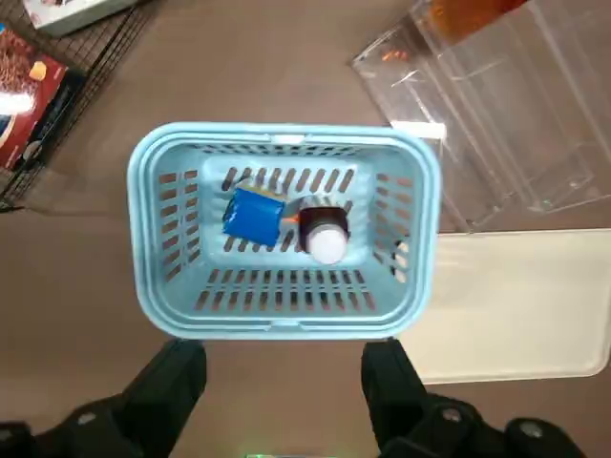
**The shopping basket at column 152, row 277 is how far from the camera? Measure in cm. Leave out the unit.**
39.8

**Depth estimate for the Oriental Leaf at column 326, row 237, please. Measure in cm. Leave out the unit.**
36.9

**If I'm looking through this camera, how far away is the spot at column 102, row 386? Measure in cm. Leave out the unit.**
62.0

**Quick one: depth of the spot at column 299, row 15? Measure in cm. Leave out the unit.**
50.9

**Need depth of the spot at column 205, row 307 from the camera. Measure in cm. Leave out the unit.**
44.5

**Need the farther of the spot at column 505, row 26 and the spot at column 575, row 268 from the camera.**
spot at column 575, row 268

